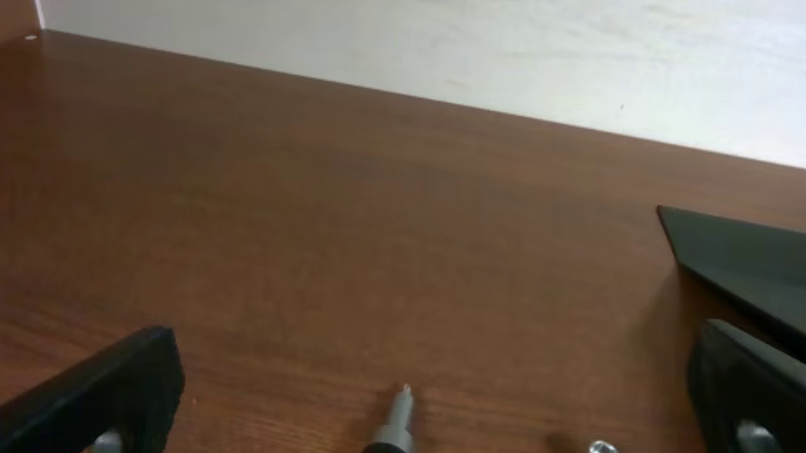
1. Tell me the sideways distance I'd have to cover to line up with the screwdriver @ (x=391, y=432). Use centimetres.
2.0 left
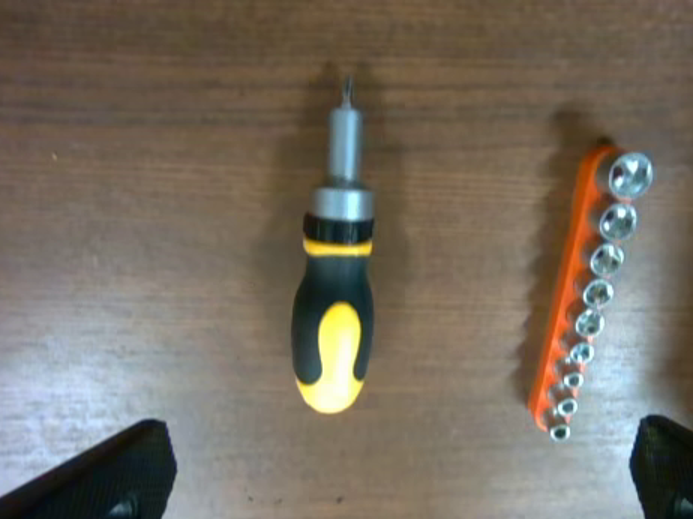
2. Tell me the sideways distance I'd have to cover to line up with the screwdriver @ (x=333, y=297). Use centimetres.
2.4 left
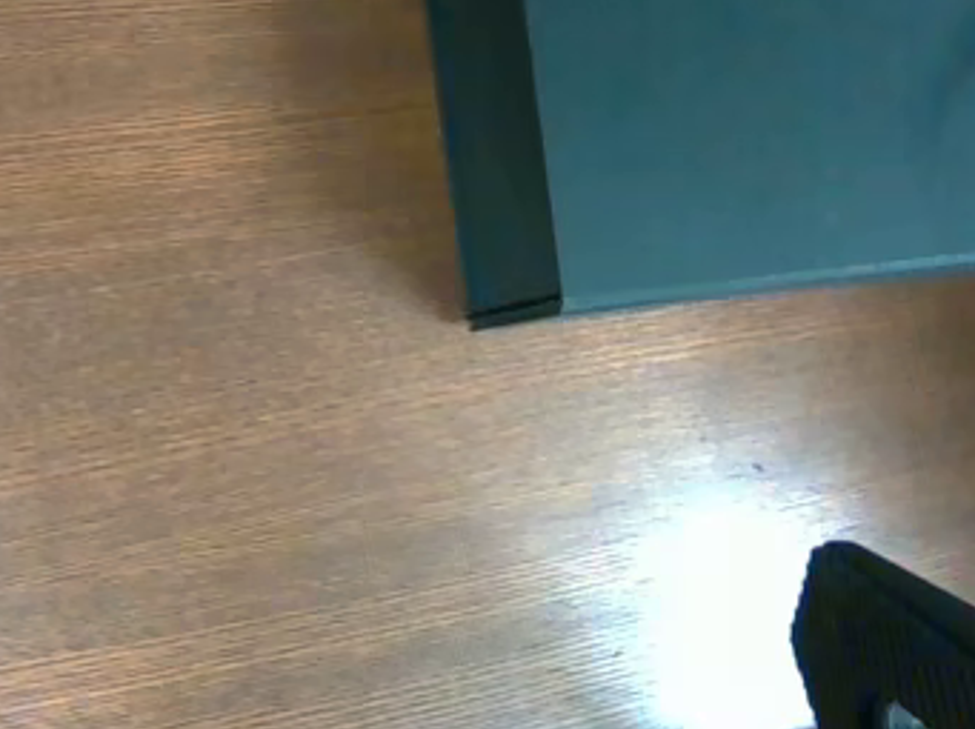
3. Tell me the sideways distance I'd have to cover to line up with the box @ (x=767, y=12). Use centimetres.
11.9 right
